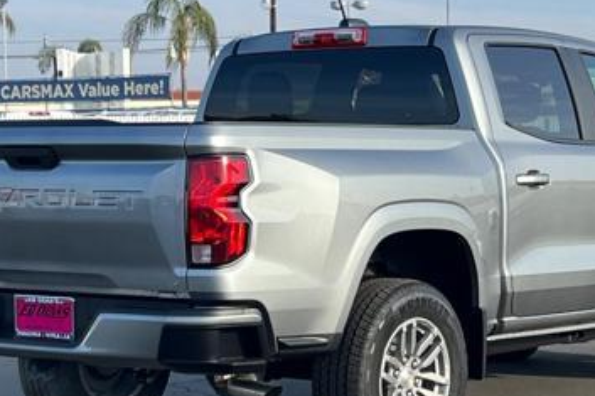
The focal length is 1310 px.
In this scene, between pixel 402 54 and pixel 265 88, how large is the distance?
93cm

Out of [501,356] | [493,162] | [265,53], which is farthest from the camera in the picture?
[501,356]

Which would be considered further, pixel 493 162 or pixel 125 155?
pixel 493 162

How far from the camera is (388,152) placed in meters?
5.72

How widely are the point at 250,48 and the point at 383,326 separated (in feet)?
8.00

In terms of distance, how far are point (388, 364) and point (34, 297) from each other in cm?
154

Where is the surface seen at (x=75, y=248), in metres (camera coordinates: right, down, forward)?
(-0.90, 0.21, 5.38)

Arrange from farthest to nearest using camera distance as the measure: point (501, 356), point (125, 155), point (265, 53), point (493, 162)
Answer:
point (501, 356), point (265, 53), point (493, 162), point (125, 155)

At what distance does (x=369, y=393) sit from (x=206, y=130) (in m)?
1.35

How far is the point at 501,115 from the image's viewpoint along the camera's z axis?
21.0 ft

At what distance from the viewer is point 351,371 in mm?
5451

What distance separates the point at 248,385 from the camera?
5557 mm

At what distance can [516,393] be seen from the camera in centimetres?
770

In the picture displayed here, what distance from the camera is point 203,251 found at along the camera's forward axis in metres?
5.04

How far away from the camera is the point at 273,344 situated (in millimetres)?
5206

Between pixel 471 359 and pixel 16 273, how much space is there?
218cm

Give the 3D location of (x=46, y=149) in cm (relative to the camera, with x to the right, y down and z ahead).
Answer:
(-103, -20, 543)

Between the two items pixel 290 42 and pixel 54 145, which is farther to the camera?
pixel 290 42

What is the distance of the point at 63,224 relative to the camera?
5.39 meters

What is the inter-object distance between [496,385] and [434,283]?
1955 millimetres

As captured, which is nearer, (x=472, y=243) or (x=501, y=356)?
(x=472, y=243)

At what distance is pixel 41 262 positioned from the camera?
5.49 meters

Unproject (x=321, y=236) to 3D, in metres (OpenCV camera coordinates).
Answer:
(0.10, 0.16, 5.32)
